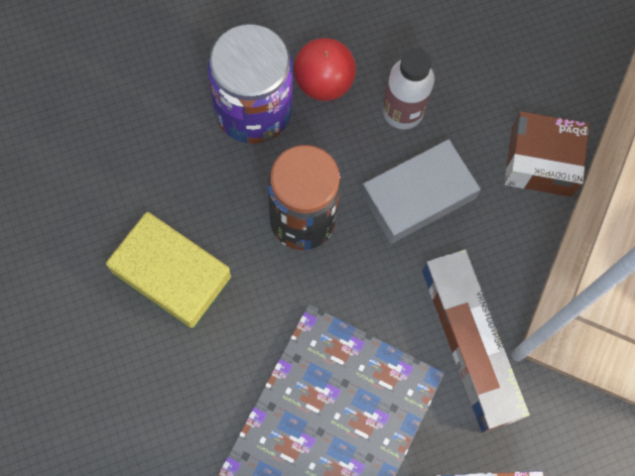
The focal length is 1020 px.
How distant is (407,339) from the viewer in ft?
3.352

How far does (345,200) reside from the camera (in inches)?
41.84

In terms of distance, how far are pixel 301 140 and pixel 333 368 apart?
24.8 centimetres

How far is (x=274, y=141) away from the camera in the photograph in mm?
1080

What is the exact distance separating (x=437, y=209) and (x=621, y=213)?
8.58 inches

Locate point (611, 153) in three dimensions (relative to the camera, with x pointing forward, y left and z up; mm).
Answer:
(1074, -312, 90)

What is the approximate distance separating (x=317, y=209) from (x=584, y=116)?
35.1cm

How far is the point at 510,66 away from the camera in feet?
3.655

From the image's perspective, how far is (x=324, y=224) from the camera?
0.979 metres

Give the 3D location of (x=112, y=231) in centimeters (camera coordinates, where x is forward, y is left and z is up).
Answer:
(104.5, 21.0, 0.7)

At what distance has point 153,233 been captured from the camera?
1007 millimetres

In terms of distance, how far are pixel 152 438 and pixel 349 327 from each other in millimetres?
221

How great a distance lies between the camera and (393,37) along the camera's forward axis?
3.675 feet

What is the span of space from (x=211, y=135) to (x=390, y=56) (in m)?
0.215

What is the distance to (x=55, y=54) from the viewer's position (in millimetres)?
1101

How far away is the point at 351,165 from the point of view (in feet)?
3.525

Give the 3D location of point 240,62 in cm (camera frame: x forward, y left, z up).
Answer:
(97.4, 7.4, 16.8)
